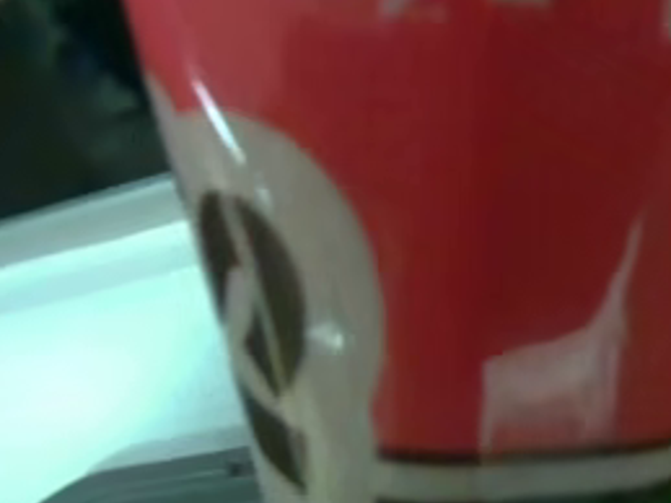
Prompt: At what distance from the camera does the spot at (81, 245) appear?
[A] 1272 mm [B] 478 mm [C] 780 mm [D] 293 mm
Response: B

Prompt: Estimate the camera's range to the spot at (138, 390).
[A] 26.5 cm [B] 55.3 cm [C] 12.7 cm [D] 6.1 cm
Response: B

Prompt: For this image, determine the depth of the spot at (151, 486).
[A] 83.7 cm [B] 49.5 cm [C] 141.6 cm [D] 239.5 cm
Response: B

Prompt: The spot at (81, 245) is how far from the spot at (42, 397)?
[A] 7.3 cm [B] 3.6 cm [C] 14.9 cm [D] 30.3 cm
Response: C

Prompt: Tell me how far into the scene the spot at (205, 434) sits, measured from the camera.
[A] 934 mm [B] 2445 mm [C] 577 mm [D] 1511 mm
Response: C

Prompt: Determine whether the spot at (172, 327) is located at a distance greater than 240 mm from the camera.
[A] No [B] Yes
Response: B

